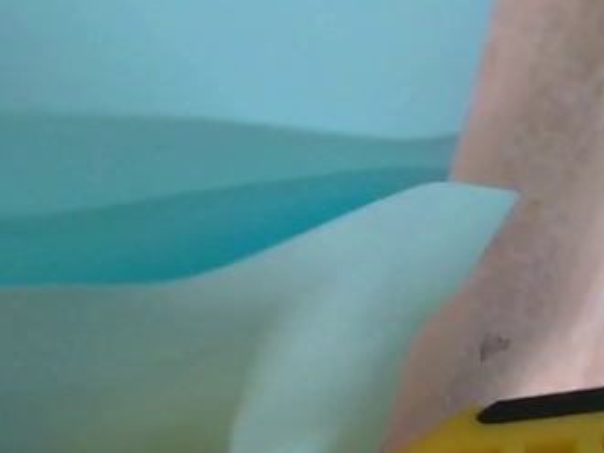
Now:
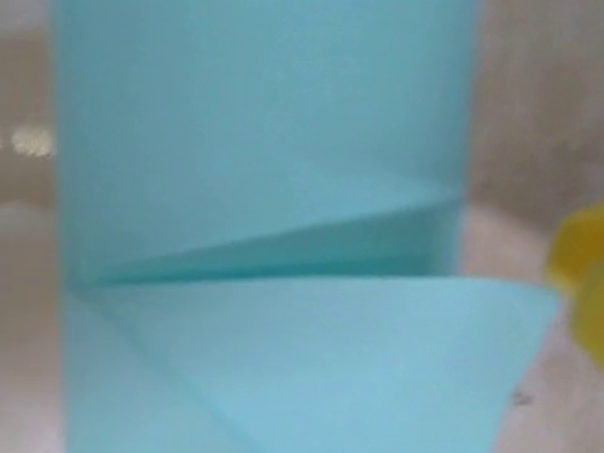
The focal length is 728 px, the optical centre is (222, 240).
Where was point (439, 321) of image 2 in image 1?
[409, 266]
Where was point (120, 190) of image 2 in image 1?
out of view
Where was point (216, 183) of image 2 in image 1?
out of view
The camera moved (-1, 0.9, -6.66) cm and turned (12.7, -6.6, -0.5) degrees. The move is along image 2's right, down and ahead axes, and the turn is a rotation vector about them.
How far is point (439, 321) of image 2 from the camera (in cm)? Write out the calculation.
In image 1: (409, 266)
Lens distortion: small
With the camera's turn undone = (409, 266) rotated by (-12.7, 6.6, 0.5) degrees = (509, 438)
Shift in y = 438 - 321 = 117 px
Pixels from centre = 438 - 240 = 198 px
Depth = (focal length * move down - pixels from centre * move ahead) / shift = (728 * 0.9 - 198 * (-6.66)) / 117 = (655.2 - (-1318.68)) / 117 = 1973.88 / 117 = 16.9 cm
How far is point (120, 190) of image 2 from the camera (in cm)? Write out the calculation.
In image 1: out of view, so can't triangulate
Estimated depth ≈ 11.3 cm
